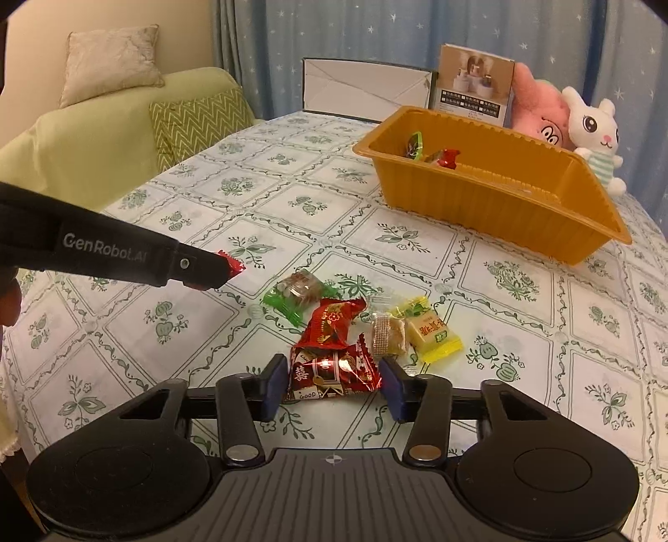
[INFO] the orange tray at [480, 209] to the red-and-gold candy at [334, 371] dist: 203 mm
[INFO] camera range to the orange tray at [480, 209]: 250 mm
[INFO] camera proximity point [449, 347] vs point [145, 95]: point [449, 347]
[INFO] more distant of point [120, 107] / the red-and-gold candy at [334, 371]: point [120, 107]
